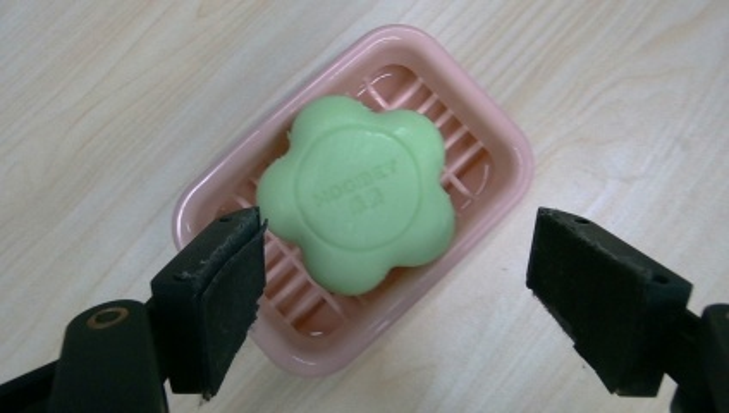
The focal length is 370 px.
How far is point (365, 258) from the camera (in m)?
0.11
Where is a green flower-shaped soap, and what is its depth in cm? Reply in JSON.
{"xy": [355, 202], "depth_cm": 11.3}
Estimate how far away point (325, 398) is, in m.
0.16
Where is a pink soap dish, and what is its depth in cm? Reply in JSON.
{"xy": [396, 71], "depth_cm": 15.6}
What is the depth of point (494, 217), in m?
0.14
